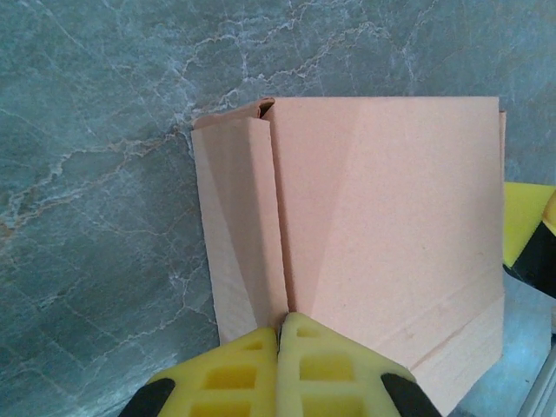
### distance camera the spot at pixel column 96, row 122
3.8 in.

### Tell me if the top panel at pixel column 391, row 226 is beyond 2 in from the camera. Write 1 for yes and 0 for no.
1

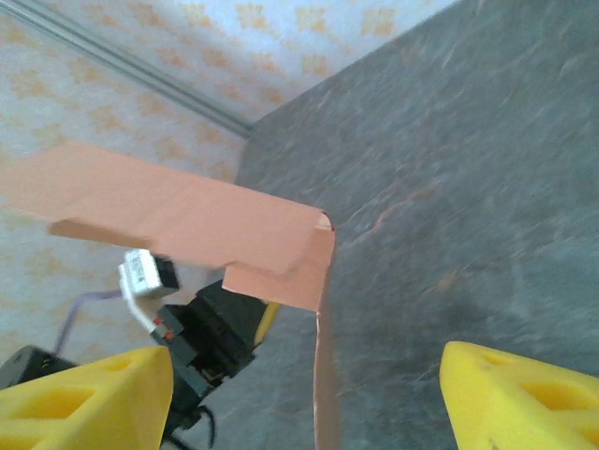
### distance camera the box at pixel column 179, row 216
6.5 in.

### Tell me if the spot at pixel column 57, row 66 is beyond 16 in from the camera. Write 1 for yes and 0 for no.
1

